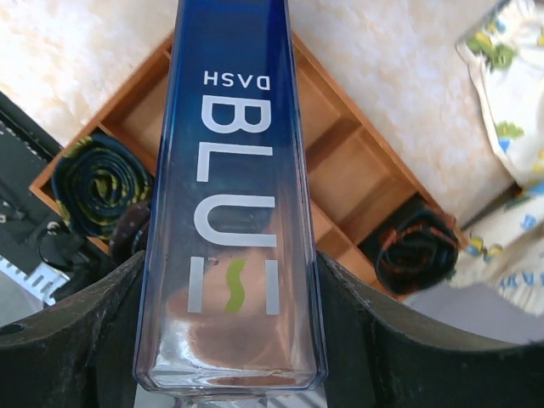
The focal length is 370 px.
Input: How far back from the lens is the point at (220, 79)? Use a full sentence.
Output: The point at (220, 79) appears at a camera distance of 15.9cm.
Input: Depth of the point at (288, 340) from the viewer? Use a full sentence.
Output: Measured from the camera, the point at (288, 340) is 11.2cm away.
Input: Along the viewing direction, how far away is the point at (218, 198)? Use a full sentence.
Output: The depth of the point at (218, 198) is 13.1cm.
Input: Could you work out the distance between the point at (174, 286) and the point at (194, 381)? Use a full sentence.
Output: Measured point to point, the point at (174, 286) and the point at (194, 381) are 2.8cm apart.
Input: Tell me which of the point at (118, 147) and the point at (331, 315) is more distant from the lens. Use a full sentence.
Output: In this photo, of the point at (118, 147) and the point at (331, 315), the more distant one is the point at (118, 147).
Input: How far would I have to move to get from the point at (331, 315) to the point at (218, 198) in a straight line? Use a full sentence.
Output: The real-world distance between the point at (331, 315) and the point at (218, 198) is approximately 5.5cm.
